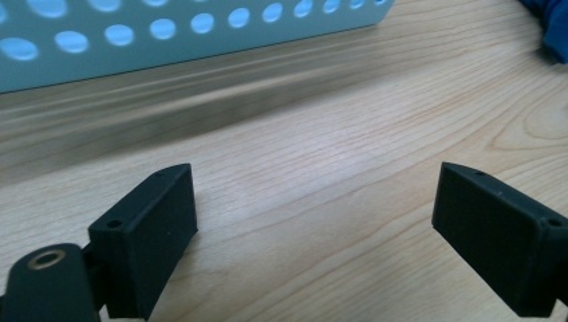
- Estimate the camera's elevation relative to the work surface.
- The camera is at 11.0 centimeters.
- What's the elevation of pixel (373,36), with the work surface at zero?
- Its height is 0.0 centimeters.
